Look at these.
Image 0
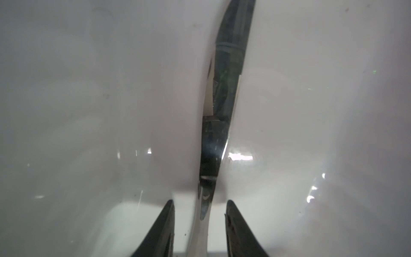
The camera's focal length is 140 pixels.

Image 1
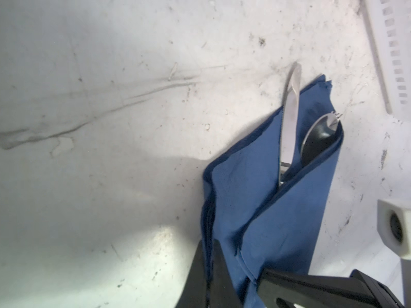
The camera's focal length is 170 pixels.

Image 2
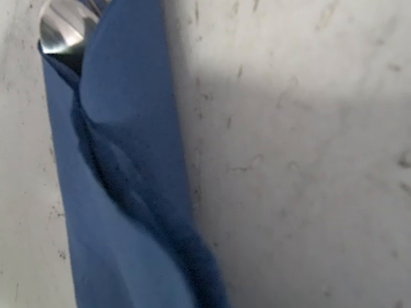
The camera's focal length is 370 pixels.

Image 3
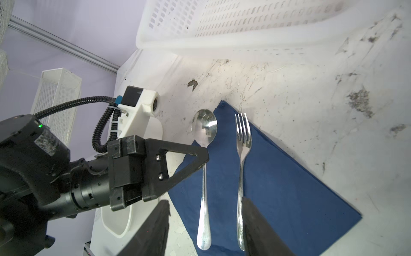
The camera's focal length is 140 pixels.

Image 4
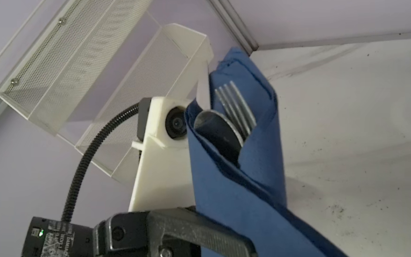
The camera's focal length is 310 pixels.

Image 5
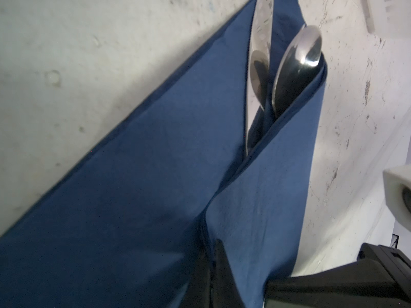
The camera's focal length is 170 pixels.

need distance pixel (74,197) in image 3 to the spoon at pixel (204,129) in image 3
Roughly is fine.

Roughly 7 in in a straight line.

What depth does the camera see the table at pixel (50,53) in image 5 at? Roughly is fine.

Its depth is about 2 in.

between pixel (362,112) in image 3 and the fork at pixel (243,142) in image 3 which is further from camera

the fork at pixel (243,142) in image 3

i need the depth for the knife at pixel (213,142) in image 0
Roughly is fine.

About 3 in.

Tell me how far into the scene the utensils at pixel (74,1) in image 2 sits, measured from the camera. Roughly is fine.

Looks like 4 in.

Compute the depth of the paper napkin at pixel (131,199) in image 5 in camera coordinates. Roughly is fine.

I'd say 3 in.

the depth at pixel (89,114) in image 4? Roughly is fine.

26 in, roughly.

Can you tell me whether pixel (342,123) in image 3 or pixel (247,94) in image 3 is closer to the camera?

Should be pixel (342,123) in image 3.

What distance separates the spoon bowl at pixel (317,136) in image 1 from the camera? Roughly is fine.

That's 6 in.

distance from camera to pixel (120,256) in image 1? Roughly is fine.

I'd say 4 in.

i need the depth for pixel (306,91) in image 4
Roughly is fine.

25 in, roughly.

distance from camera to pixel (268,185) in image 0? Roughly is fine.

Approximately 4 in.

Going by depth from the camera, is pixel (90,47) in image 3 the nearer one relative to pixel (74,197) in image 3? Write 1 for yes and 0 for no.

0

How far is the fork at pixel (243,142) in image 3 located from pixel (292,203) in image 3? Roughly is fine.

It comes to 3 in.

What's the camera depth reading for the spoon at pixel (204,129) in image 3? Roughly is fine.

8 in, roughly.

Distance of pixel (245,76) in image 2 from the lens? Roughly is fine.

Roughly 3 in from the viewpoint.

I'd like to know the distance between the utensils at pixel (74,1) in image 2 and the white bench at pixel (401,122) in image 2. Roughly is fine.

Somewhere around 3 in.

